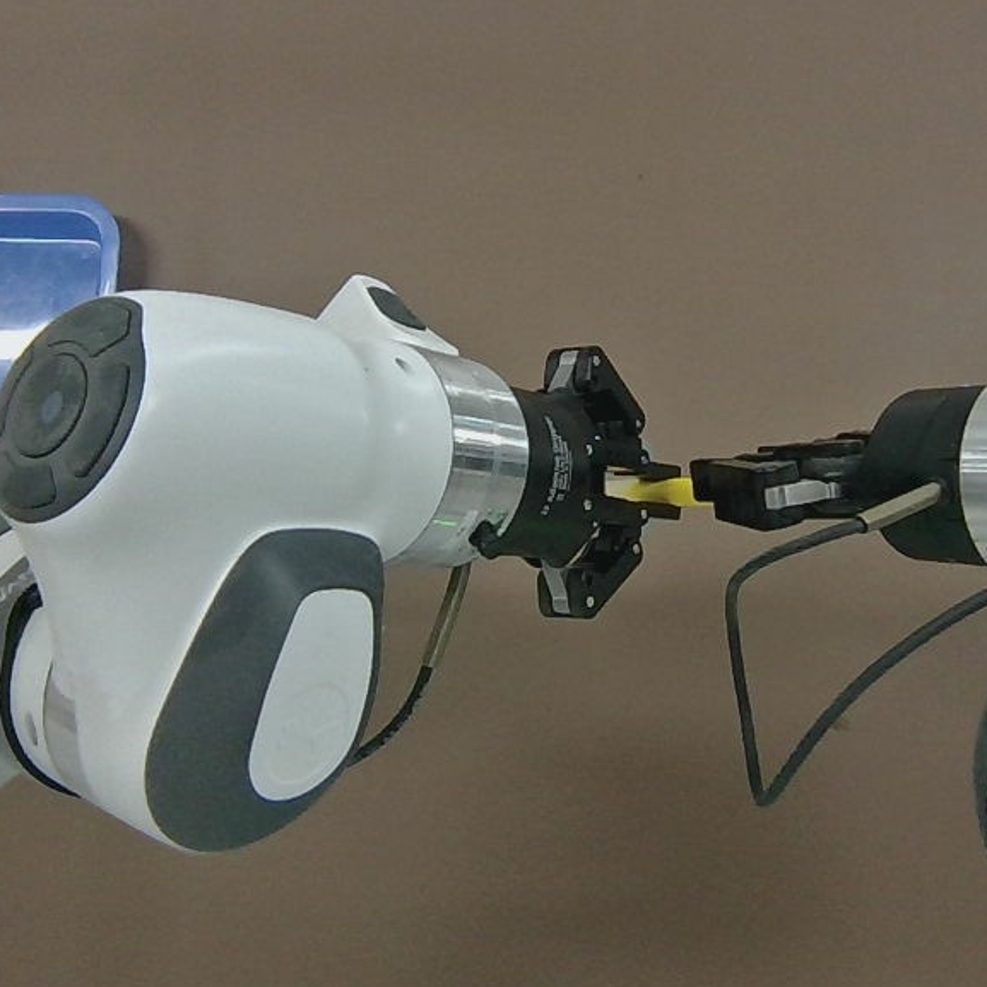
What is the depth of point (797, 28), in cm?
92.9
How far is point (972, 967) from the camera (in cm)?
82.5
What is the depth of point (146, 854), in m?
0.824
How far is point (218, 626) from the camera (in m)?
0.359
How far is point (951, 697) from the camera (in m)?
0.854
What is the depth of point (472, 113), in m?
0.917
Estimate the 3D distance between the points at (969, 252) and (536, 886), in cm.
56.5
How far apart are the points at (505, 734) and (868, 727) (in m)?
0.263
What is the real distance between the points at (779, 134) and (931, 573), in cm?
35.6
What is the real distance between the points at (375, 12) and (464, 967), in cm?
71.6
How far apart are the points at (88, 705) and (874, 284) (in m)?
0.664
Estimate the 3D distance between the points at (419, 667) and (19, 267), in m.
0.429
